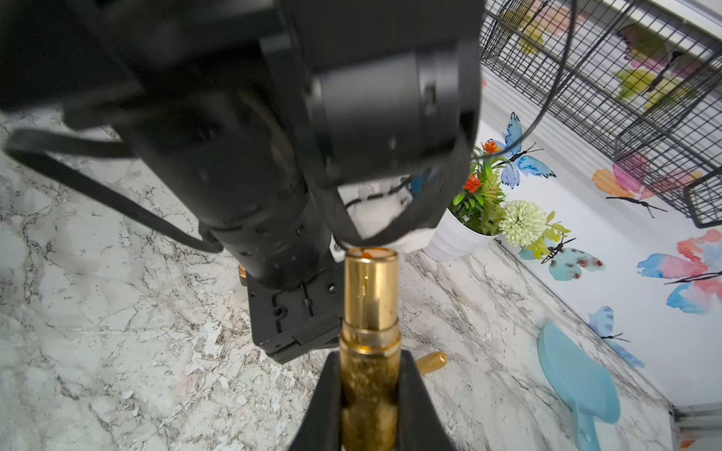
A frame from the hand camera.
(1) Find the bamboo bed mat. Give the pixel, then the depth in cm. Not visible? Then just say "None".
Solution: None
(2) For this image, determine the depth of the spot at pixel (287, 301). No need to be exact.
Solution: Around 14 cm
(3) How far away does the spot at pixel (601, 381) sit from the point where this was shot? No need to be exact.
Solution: Around 44 cm
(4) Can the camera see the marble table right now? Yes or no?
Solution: Yes
